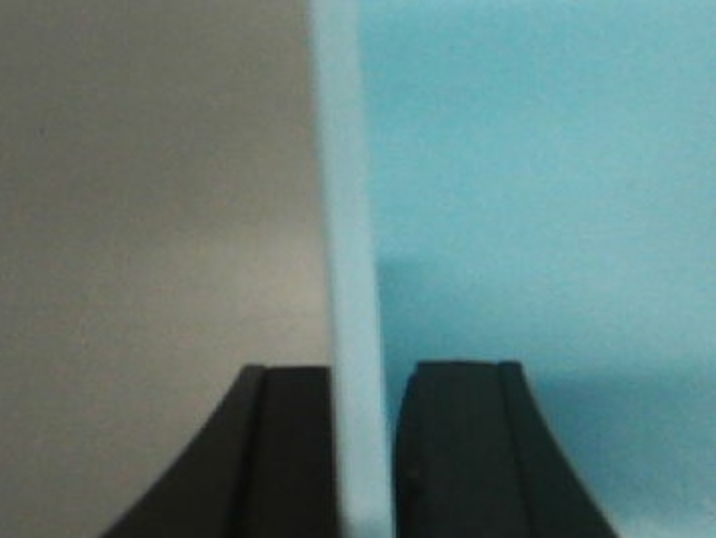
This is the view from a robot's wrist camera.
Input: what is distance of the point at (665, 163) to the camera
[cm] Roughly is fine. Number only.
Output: 19
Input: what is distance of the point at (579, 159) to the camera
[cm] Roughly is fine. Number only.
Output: 19
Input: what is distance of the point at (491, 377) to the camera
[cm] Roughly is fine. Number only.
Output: 10
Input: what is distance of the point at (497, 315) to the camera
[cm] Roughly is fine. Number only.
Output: 19
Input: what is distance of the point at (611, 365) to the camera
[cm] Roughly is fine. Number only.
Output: 18
